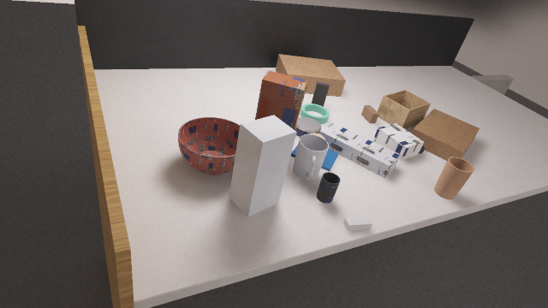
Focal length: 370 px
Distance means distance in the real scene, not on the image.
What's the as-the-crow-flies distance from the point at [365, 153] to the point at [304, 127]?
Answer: Around 19.7 cm
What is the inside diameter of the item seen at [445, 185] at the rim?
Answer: Around 6.0 cm
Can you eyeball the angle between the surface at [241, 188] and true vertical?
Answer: Around 0 deg
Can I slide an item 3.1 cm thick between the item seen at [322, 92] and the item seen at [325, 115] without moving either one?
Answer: No
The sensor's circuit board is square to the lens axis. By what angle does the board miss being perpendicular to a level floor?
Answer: Around 35 deg
